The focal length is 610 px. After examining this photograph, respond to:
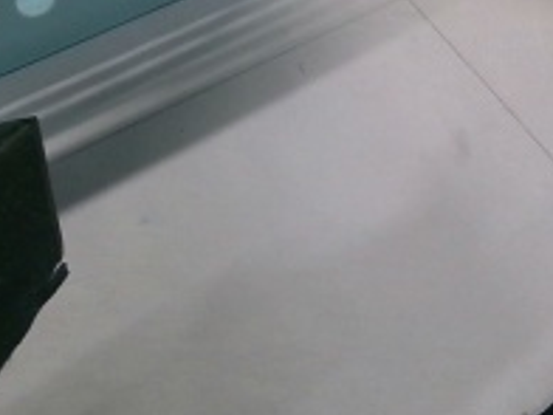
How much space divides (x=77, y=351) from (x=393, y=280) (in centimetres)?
7.1

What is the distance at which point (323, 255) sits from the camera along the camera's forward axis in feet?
0.467

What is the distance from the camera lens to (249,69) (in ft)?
0.534

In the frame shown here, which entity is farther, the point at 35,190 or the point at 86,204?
the point at 86,204

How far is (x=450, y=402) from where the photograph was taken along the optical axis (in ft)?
0.428

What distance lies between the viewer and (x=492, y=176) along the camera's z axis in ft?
0.505

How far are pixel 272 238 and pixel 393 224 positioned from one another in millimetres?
30

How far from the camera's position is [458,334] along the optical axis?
136 mm

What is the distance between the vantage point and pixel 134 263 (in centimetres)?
13.9

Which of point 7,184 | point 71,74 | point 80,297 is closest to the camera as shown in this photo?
point 7,184

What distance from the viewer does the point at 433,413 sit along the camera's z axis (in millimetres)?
129

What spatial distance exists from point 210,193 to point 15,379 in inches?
2.25

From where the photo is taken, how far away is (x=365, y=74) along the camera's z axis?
0.165 m

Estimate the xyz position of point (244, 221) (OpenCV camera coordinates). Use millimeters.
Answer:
(-7, 3, 145)

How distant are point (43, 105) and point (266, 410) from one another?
0.299 ft

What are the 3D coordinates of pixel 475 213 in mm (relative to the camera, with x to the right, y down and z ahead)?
(49, 1, 149)

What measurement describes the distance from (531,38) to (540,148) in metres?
0.038

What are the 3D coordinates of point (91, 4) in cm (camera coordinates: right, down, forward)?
(-4.5, -5.0, 15.2)

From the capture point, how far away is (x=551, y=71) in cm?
17.0

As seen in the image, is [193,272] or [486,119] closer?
[193,272]

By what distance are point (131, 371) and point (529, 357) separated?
0.286ft

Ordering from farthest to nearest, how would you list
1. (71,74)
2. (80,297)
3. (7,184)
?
1. (71,74)
2. (80,297)
3. (7,184)

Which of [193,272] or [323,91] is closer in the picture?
[193,272]
